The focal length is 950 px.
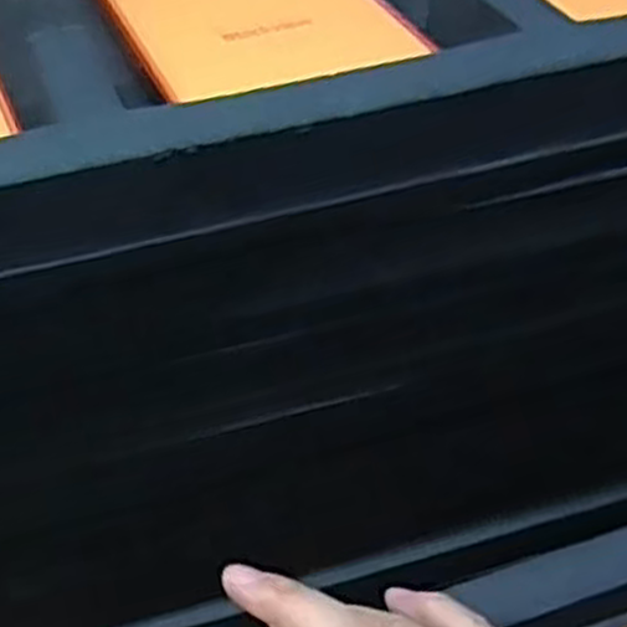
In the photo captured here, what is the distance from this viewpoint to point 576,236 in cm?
29.7

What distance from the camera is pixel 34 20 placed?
29.3 cm

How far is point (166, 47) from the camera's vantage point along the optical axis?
26.1 centimetres

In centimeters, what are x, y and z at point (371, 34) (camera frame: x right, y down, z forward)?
(1.5, -7.6, 26.5)

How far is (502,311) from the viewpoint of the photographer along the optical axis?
12.15 inches

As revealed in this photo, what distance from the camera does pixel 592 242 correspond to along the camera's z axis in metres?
0.30

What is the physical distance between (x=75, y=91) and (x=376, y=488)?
162 mm

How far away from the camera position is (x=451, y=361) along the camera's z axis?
0.32m

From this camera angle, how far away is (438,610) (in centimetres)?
31.4

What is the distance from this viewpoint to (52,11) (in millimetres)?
297

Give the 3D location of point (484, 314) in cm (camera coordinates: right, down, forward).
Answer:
(5.3, 0.0, 30.9)

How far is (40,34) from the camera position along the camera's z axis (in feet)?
0.93

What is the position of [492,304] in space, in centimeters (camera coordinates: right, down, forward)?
(5.5, -0.3, 30.8)
